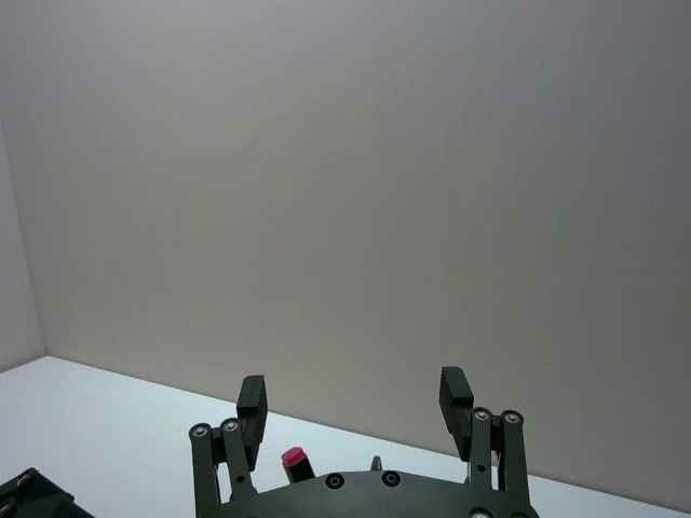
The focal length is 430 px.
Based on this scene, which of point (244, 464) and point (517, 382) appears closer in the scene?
point (244, 464)

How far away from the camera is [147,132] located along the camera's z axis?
531mm

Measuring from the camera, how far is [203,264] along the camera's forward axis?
21.51 inches

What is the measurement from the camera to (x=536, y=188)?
368mm

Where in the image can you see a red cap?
(294, 461)

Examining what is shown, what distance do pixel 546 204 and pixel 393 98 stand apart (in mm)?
170

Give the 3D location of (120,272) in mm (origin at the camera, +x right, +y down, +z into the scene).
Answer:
(-323, 19, 614)

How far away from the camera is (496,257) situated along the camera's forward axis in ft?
1.299

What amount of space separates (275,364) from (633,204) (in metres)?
0.415

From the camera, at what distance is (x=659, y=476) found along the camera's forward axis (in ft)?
1.236

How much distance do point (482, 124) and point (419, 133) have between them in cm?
5.7

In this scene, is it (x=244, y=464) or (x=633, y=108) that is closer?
(x=244, y=464)

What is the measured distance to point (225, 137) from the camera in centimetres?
48.8

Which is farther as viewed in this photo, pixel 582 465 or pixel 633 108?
pixel 582 465

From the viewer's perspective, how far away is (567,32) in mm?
332

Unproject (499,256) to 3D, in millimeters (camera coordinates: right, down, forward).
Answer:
(145, -3, 394)

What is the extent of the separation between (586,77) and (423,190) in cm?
15.9

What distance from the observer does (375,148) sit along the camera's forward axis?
0.421 m
